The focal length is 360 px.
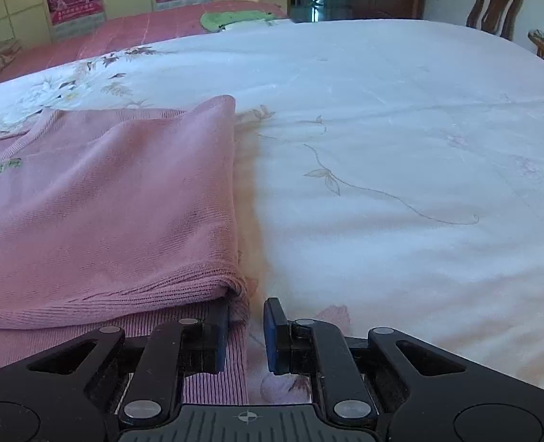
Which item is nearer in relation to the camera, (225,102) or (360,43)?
(225,102)

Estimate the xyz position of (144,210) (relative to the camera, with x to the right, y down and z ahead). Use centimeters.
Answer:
(-7.9, -0.6, 21.1)

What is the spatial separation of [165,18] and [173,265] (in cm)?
175.3

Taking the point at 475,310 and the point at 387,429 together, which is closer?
the point at 387,429

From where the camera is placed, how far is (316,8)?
363.6 cm

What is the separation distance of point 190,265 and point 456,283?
0.467 ft

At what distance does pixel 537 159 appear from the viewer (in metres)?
0.259

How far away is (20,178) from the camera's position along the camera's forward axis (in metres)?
0.238

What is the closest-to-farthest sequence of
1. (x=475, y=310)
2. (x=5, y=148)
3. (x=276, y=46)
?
(x=475, y=310)
(x=5, y=148)
(x=276, y=46)

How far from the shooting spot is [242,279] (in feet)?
0.537

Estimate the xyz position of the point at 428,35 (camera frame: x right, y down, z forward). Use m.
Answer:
(0.251, -0.289, 0.469)

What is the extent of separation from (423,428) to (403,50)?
18.58 inches

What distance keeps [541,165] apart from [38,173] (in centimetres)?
43.2

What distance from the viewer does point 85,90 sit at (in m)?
0.355

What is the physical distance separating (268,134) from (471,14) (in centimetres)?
247.1

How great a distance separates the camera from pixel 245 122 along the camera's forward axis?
11.19 inches

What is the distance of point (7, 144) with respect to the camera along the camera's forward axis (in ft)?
0.910

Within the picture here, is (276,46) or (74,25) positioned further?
(74,25)

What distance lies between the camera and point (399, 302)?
173 millimetres

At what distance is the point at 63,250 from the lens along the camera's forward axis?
186mm

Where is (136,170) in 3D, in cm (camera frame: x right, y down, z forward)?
(-9.5, -3.6, 23.6)

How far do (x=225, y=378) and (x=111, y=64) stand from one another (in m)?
0.411

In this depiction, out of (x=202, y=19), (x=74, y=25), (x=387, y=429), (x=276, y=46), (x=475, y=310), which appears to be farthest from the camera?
(x=74, y=25)
